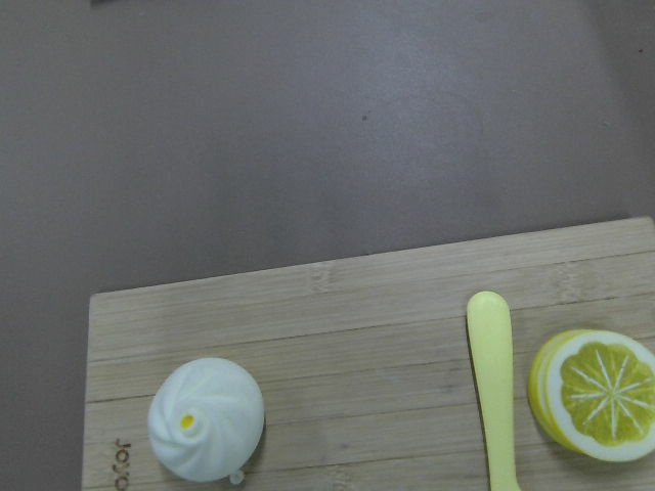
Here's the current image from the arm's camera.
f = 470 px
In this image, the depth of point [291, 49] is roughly thirty-four centimetres.
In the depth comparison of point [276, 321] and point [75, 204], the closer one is point [276, 321].
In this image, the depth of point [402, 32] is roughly thirty-four centimetres.
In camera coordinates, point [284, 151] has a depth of thirty-two centimetres.
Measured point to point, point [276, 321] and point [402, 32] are twenty-two centimetres apart.
